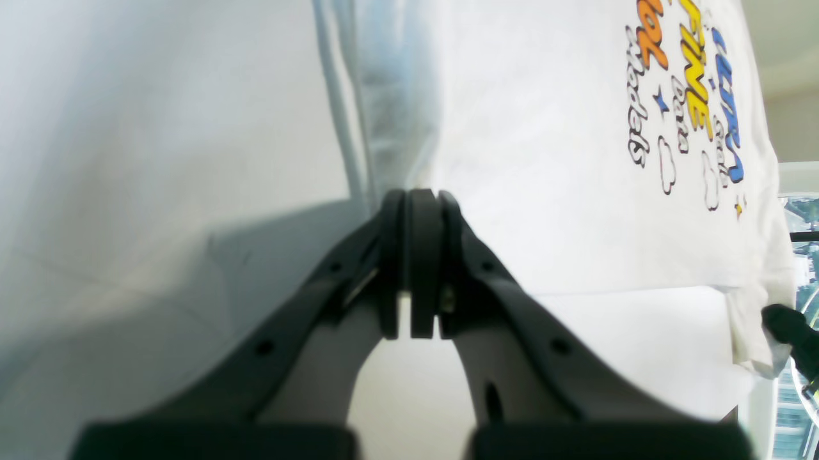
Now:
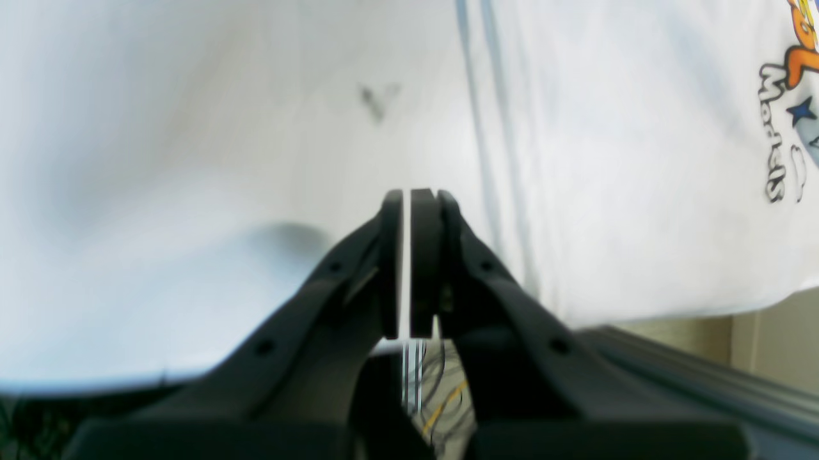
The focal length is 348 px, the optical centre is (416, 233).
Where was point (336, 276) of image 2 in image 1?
on the gripper
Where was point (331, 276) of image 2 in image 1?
on the gripper
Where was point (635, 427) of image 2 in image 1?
on the gripper
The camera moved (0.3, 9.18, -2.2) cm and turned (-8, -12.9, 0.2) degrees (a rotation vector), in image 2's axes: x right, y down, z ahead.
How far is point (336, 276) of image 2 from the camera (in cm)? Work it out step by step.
In image 1: it moves with the camera, so can't triangulate
Depth: about 8.3 cm
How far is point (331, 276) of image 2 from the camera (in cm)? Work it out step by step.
In image 1: it moves with the camera, so can't triangulate
Depth: about 8.3 cm
